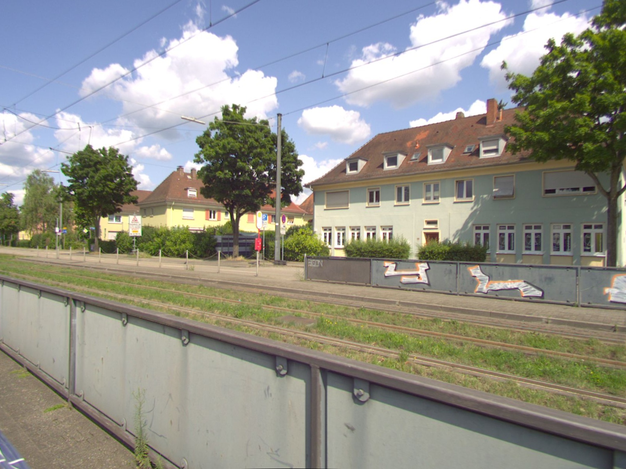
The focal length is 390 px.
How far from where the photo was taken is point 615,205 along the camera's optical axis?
1821 cm

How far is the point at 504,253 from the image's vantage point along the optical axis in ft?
79.8

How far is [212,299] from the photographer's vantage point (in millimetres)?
11137

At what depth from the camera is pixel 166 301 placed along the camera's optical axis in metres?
10.5

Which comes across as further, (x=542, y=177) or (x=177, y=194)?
(x=177, y=194)

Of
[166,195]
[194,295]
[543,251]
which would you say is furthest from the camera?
[166,195]

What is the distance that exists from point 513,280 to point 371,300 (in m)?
3.39

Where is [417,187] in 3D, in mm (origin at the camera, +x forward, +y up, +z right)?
(27808, 3234, 7316)

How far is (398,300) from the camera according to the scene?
32.6 feet

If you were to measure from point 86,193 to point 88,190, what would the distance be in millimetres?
3009

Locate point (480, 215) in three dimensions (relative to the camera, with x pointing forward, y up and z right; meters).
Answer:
(25.09, 1.15, 10.48)

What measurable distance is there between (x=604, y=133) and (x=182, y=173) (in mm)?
48189

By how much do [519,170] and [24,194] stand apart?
8763 cm

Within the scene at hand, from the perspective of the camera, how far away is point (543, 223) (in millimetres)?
22941

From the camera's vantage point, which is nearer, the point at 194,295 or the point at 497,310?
the point at 497,310

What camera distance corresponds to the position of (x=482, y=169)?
24.6 m

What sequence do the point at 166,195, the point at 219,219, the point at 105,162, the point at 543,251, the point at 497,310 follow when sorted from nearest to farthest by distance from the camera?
the point at 497,310, the point at 543,251, the point at 105,162, the point at 166,195, the point at 219,219

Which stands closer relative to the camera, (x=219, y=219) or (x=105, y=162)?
(x=105, y=162)

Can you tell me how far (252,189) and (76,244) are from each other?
171 ft

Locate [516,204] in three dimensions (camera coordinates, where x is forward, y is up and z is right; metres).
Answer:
(23.84, 1.73, 12.08)

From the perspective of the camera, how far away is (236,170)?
2697cm

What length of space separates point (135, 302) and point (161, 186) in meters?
46.8

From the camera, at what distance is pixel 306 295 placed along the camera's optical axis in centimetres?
1114
